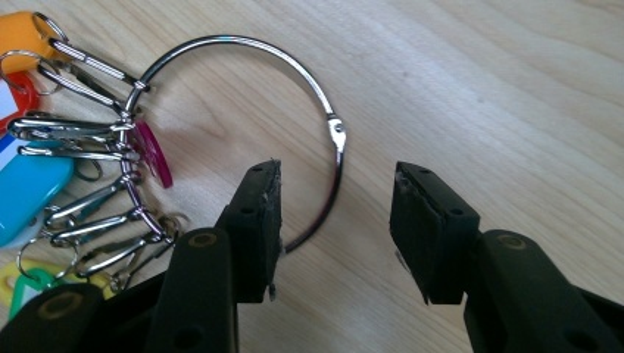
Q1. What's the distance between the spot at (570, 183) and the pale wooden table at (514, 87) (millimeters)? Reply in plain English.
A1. Measured in 3D, the distance from the spot at (570, 183) to the pale wooden table at (514, 87) is 47 millimeters.

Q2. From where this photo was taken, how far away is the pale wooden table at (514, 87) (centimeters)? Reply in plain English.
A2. The pale wooden table at (514, 87) appears at a camera distance of 12.8 centimeters.

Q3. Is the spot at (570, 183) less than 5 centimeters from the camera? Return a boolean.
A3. False

